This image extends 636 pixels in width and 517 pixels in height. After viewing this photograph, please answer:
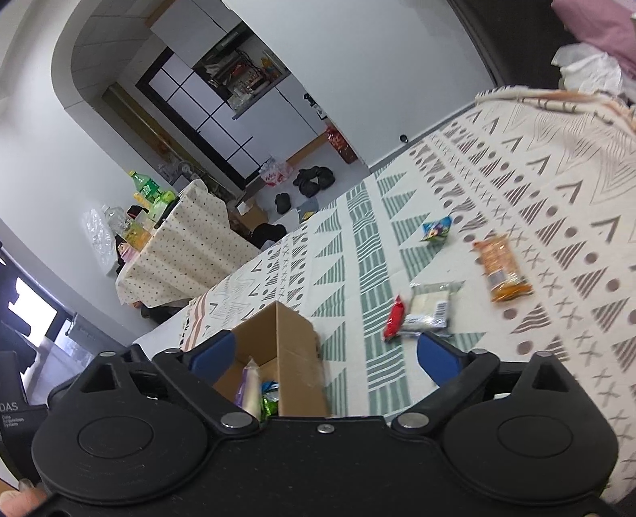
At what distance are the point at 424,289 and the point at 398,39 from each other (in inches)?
55.38

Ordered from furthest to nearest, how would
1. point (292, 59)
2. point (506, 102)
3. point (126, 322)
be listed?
point (126, 322) > point (292, 59) > point (506, 102)

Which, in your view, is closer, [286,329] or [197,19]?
[286,329]

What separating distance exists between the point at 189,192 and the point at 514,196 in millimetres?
1078

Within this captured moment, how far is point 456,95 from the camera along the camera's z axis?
4.375 ft

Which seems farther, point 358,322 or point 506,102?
point 506,102

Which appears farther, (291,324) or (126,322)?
(126,322)

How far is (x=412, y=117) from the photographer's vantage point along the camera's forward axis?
1441 millimetres

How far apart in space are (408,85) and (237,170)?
98.78 inches

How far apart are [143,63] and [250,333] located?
3527 mm

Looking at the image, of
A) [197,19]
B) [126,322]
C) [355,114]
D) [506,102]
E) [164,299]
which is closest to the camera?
[506,102]

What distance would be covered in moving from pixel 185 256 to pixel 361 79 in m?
1.170

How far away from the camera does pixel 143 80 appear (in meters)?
2.546

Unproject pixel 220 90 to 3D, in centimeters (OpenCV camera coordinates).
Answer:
(-103.2, -177.4, 270.0)

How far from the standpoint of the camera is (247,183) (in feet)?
11.470

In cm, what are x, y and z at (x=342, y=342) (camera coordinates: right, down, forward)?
(3.5, 12.1, 42.3)

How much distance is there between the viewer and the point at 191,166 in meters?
3.077

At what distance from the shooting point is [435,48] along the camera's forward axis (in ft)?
3.856

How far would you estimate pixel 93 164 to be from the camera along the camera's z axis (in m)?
1.479

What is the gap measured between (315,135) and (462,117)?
7.498ft

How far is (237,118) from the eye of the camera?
8.264 ft

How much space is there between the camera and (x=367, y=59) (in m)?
1.243

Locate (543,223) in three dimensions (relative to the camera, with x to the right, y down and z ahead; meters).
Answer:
(0.287, -0.046, 0.302)
